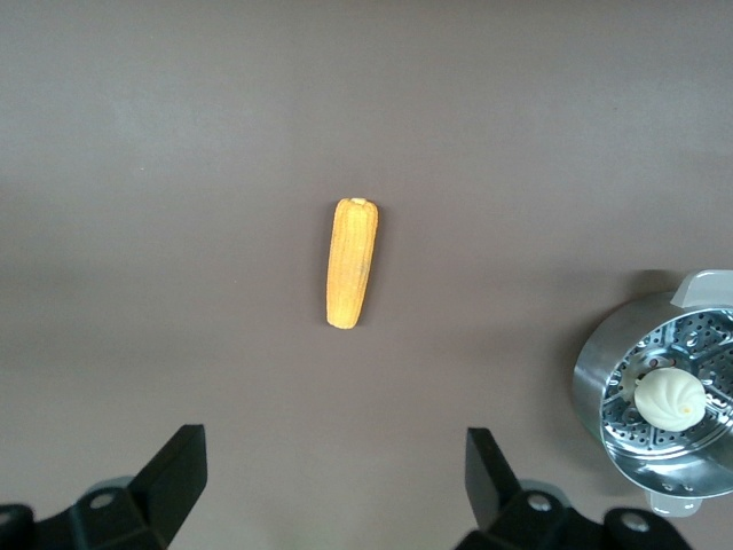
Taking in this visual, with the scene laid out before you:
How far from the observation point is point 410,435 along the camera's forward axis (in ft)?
1.979

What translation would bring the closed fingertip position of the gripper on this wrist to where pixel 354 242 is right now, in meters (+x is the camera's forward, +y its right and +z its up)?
(0.335, -0.006, 0.098)

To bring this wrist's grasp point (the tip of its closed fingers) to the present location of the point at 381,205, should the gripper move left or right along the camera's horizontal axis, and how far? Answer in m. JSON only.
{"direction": "right", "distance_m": 0.026}

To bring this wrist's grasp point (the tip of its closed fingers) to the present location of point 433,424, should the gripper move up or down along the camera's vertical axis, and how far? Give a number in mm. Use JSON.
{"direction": "down", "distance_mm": 140}

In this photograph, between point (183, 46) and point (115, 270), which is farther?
point (115, 270)

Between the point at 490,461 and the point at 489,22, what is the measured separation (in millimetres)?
507

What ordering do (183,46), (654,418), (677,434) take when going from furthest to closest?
(677,434)
(654,418)
(183,46)

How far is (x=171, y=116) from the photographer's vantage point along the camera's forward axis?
515 millimetres

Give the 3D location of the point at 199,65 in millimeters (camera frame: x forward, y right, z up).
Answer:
(503, -194, 241)

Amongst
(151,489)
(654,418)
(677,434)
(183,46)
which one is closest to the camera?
(151,489)

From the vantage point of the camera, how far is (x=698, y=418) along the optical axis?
53.8cm

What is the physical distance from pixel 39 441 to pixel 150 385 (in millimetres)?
187

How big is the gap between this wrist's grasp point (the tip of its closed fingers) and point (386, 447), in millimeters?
478

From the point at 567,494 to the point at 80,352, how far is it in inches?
27.36

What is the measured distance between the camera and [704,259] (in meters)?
0.546

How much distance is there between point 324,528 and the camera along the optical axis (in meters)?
0.638

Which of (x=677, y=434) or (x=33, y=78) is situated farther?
(x=677, y=434)

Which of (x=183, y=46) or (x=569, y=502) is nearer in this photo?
(x=183, y=46)

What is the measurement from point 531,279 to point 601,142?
17.9 centimetres

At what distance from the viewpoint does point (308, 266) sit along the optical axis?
55.4 centimetres

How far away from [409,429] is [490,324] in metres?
0.180

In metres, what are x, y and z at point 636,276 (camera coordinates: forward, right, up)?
(0.551, 0.334, 0.000)

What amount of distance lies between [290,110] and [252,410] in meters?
0.389

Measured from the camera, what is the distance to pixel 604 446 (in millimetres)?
517

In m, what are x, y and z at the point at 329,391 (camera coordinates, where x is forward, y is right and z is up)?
(0.590, -0.053, -0.152)

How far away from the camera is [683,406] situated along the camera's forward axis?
0.534 m

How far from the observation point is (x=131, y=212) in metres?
0.541
